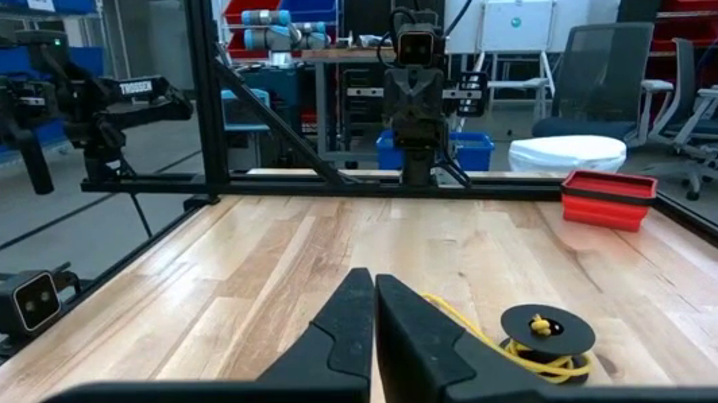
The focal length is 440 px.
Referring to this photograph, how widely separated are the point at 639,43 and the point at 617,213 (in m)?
2.583

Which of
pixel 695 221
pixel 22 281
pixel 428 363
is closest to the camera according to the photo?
pixel 428 363

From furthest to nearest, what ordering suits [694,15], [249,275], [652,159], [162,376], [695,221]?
1. [694,15]
2. [652,159]
3. [695,221]
4. [249,275]
5. [162,376]

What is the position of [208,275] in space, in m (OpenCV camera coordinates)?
(-0.176, 0.087, 0.499)

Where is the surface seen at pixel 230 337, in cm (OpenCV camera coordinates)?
(-11.7, 12.4, 38.7)

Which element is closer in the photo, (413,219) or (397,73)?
(397,73)

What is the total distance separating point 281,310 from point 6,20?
5038mm

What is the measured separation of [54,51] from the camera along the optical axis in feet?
2.343

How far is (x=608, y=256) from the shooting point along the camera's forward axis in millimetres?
545

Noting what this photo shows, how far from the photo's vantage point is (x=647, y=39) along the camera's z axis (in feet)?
8.634

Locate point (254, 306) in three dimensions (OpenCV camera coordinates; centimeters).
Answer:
(-10.7, 10.7, 43.6)

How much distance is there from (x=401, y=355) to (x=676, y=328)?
1.437ft

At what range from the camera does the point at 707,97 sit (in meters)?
3.012

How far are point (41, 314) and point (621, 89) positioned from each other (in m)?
3.098

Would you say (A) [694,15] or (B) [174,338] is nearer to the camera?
(B) [174,338]

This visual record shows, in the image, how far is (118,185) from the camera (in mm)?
806

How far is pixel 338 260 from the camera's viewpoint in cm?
53.3

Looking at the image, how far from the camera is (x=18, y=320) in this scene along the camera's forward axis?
1.184ft

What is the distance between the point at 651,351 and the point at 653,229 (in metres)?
0.307

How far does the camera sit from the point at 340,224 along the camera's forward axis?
648 millimetres

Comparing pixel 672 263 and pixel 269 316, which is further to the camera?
pixel 672 263

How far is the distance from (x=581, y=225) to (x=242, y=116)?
2.243m

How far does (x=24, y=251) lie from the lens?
7.615 feet
